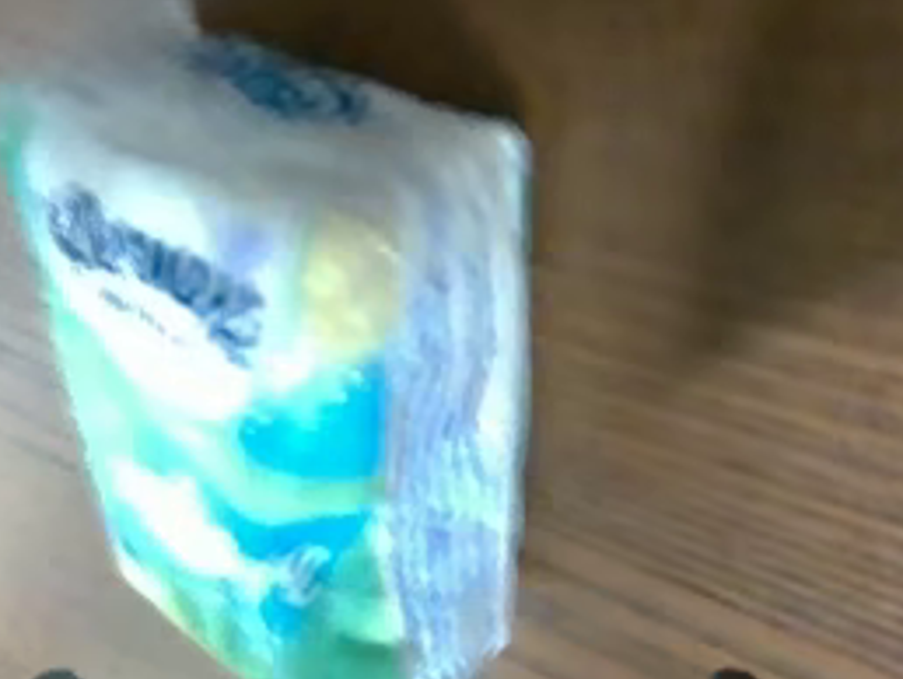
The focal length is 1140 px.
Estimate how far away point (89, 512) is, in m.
0.22
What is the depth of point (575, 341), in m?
0.12
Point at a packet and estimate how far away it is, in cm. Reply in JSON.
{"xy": [271, 215], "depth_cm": 8.7}
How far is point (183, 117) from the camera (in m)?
0.10
